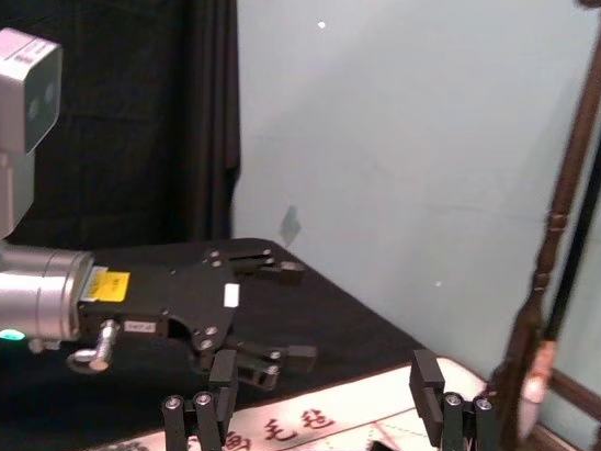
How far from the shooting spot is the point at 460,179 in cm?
45.4

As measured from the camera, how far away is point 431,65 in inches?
18.70

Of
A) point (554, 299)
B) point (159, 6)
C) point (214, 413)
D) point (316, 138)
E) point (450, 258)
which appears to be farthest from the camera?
point (159, 6)

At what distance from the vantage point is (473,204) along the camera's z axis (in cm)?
44.1

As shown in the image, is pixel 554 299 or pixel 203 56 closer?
pixel 554 299

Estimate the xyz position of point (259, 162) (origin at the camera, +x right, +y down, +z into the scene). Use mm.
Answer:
(-79, -121, 839)

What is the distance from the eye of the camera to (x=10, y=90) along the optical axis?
0.181 meters

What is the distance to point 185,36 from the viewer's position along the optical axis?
32.87 inches

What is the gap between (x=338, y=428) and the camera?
358 millimetres

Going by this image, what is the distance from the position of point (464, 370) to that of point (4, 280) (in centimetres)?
41.3

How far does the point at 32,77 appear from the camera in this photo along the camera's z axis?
0.187 m

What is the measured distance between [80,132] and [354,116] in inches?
19.53

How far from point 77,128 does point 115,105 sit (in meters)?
0.079

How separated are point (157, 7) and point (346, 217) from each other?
0.537 metres

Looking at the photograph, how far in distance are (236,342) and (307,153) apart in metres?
0.472

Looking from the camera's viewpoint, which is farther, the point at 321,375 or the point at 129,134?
the point at 129,134

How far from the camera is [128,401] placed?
0.370 meters

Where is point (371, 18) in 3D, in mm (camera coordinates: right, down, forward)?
(90, -265, 549)

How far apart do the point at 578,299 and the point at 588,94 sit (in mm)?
191

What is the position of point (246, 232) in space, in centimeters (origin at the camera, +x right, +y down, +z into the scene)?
(-11.3, 1.4, 90.7)

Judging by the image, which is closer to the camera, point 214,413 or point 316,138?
point 214,413

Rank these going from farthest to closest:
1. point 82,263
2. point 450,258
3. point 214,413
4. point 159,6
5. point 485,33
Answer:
point 159,6
point 450,258
point 485,33
point 82,263
point 214,413

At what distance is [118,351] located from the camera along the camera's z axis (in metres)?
0.437
